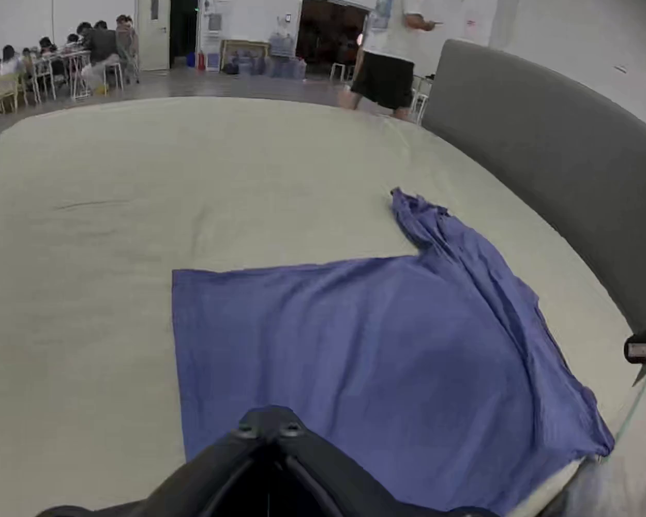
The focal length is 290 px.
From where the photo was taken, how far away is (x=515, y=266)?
21.67 inches

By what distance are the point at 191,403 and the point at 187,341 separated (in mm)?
66

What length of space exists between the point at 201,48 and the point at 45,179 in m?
6.467

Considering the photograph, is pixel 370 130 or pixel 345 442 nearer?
pixel 345 442

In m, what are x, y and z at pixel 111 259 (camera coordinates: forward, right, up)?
(0.312, -0.269, 0.003)

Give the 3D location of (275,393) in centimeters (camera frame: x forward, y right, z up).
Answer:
(24.5, -3.9, -12.2)

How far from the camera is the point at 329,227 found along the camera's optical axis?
473mm

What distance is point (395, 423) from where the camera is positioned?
0.815 ft

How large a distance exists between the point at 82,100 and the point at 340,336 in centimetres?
481.0

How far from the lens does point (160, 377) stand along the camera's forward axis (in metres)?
0.225

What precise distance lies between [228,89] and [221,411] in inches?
187.26

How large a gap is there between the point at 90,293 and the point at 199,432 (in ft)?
0.692

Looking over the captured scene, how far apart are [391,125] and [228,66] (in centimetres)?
549.2

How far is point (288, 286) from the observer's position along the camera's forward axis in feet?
1.137

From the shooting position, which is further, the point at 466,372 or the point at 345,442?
the point at 466,372

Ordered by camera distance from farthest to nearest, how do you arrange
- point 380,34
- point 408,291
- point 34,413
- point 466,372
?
point 380,34 → point 408,291 → point 466,372 → point 34,413

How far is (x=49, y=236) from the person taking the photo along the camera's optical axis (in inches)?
12.16

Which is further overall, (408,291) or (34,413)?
(408,291)

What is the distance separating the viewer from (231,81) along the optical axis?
453.6 cm

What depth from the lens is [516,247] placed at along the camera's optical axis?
0.623 metres

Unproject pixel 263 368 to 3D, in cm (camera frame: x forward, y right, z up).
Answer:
(26.0, -5.4, -10.4)

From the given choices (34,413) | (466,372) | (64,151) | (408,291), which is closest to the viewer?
(34,413)

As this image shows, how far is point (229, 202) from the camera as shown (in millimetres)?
465
